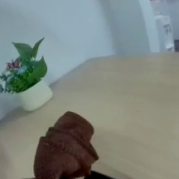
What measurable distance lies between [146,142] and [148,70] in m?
0.298

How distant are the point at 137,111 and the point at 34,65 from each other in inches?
12.71

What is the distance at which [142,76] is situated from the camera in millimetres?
406

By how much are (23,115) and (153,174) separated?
388 mm

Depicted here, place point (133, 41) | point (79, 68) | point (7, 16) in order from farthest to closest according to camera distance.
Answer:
point (133, 41) → point (79, 68) → point (7, 16)

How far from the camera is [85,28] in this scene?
31.62 inches

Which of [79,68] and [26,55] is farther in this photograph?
[79,68]

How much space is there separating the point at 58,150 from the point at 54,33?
2.092 ft

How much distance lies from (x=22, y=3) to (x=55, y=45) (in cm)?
24.9

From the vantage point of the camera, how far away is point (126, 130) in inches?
9.03

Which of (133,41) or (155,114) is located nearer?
(155,114)

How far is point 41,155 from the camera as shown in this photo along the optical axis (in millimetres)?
84

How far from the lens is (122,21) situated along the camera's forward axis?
1.060 meters

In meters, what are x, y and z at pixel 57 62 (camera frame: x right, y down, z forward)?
(-0.155, -0.139, 0.625)

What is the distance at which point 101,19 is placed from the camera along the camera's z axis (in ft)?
3.125

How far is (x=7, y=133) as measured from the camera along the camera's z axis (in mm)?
298

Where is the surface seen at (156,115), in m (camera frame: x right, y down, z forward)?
(0.133, 0.046, 0.245)

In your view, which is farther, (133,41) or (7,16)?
(133,41)

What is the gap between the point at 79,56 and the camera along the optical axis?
2.478 feet

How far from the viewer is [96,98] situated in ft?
1.176

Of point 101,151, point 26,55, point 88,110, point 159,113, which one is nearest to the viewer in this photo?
point 101,151

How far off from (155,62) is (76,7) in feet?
1.876

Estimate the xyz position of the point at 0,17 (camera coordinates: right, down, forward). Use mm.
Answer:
(-327, -309, 399)
